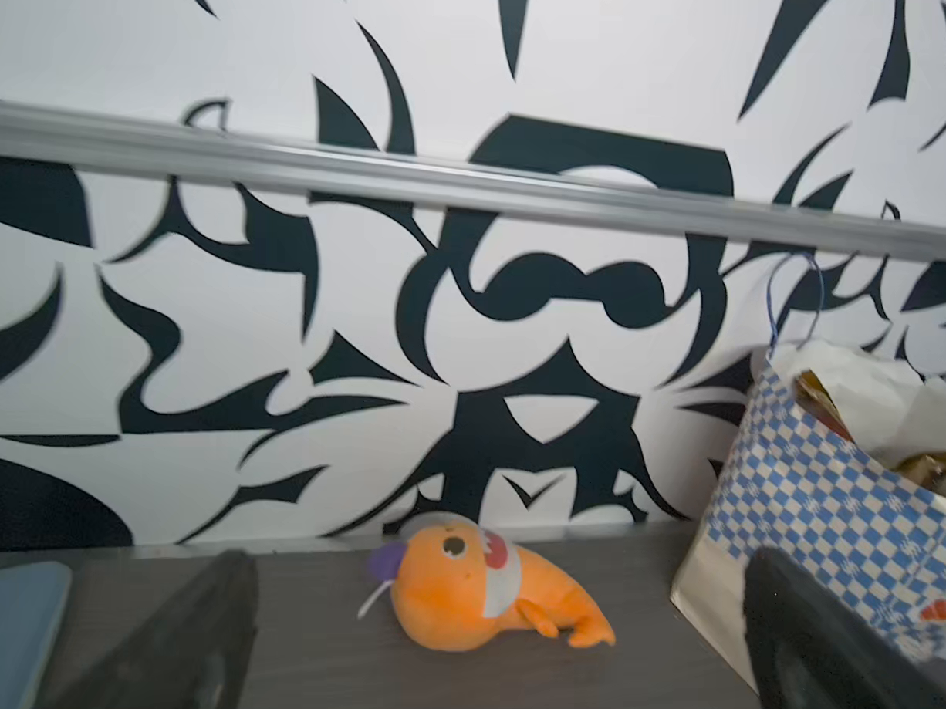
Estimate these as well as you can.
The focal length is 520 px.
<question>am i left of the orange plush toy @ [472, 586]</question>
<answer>No</answer>
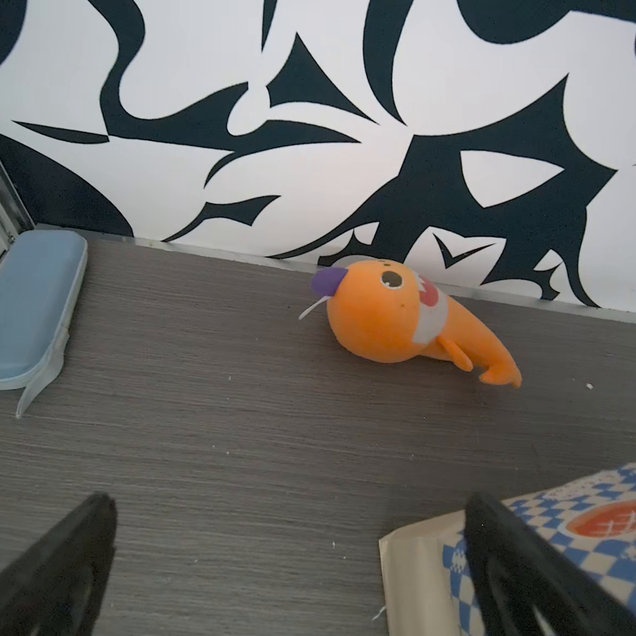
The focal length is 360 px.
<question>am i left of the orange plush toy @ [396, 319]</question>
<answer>Yes</answer>
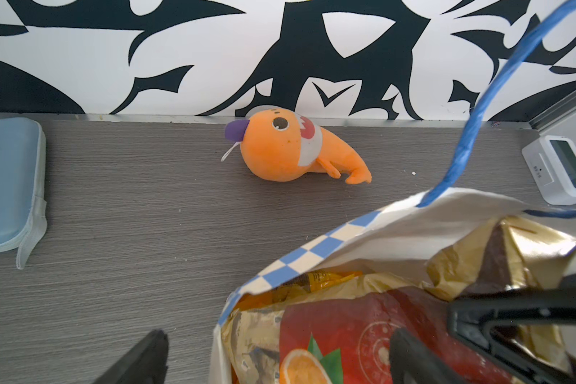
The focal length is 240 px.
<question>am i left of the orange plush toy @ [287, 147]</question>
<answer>Yes</answer>
